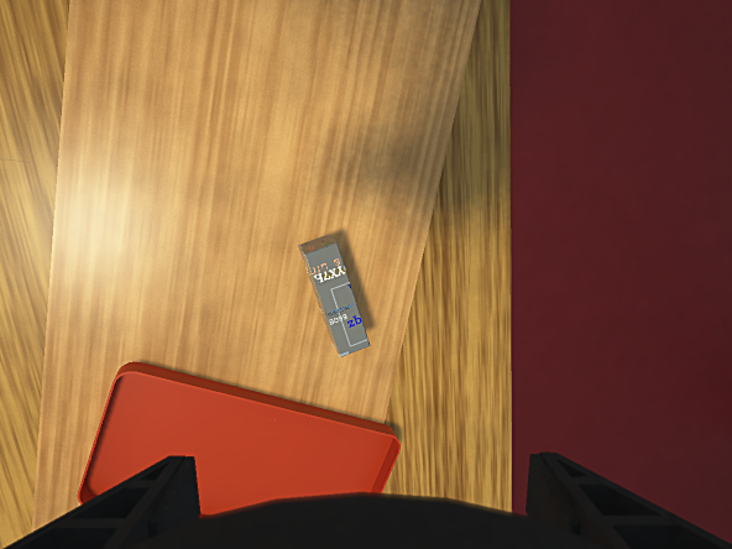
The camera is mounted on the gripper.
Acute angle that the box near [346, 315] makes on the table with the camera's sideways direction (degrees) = 73
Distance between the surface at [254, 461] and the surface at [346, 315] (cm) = 15.4
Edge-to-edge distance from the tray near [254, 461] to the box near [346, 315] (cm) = 5.8
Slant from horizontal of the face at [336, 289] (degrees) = 0
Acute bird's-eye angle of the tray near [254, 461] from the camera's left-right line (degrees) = 22
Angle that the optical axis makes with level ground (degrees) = 70
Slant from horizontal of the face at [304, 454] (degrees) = 0
